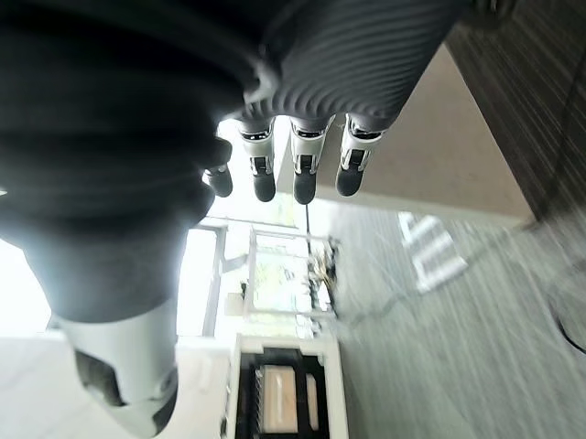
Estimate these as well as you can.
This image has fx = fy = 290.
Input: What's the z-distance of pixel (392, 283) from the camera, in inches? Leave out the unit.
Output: 53.1
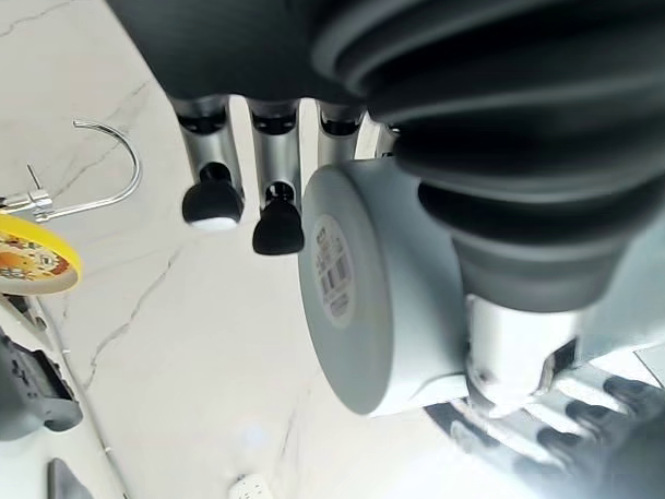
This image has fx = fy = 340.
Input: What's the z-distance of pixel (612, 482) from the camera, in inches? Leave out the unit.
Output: 4.2
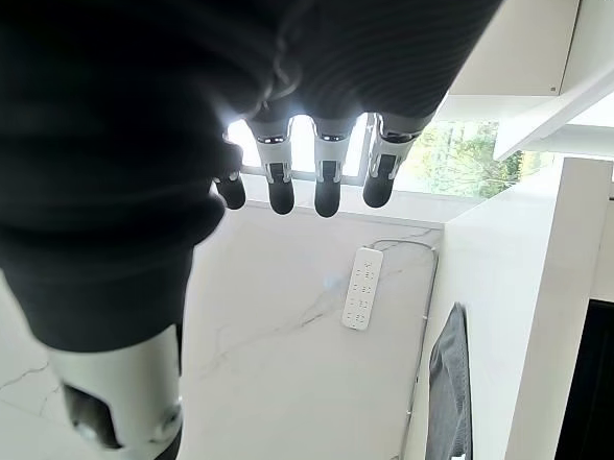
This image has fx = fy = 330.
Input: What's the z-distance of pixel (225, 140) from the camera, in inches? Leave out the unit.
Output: 2.6
